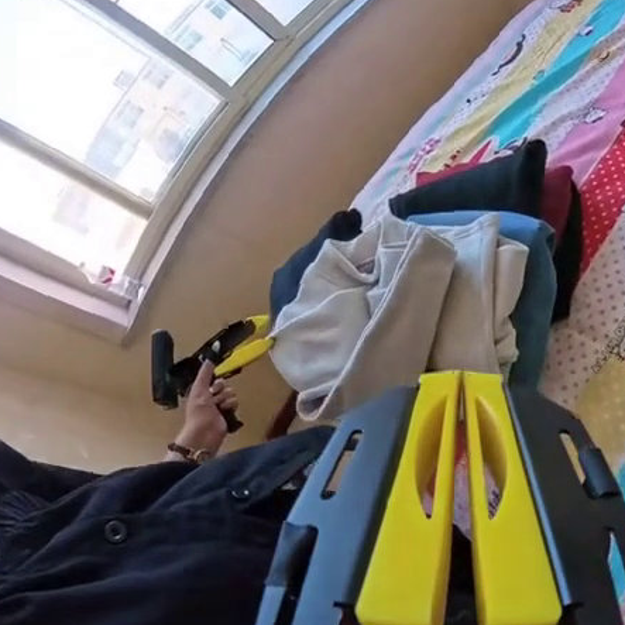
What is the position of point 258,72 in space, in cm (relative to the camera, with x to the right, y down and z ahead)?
(-23.0, -80.0, 125.7)

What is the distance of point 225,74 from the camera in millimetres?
1260

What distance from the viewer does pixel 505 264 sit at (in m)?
0.412

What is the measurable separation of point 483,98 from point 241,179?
74.2 cm

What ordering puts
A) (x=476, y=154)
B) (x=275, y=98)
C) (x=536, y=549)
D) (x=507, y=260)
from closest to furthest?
1. (x=536, y=549)
2. (x=507, y=260)
3. (x=476, y=154)
4. (x=275, y=98)

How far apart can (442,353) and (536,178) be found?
0.280 meters

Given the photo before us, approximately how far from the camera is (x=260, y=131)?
121.1 cm

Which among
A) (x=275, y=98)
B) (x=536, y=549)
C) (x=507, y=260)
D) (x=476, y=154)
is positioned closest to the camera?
(x=536, y=549)

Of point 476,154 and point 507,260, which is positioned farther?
point 476,154

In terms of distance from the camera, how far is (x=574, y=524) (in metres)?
0.054

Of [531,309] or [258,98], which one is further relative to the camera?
[258,98]

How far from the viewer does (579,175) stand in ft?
1.822

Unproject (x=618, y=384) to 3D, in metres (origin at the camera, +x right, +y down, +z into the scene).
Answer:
(0.382, 0.081, 0.387)

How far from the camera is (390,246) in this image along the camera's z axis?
546 mm

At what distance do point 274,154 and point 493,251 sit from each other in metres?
0.987

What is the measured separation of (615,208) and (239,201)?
1.062 meters

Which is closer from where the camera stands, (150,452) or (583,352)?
(583,352)

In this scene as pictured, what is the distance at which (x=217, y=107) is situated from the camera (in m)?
1.282

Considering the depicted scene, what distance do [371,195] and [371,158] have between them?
39.5 cm

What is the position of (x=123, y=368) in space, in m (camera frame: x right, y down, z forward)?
(-0.675, 0.169, 1.356)

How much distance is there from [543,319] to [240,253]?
1.065 meters

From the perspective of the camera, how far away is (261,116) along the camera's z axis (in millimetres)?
1191

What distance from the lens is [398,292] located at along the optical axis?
0.446 metres
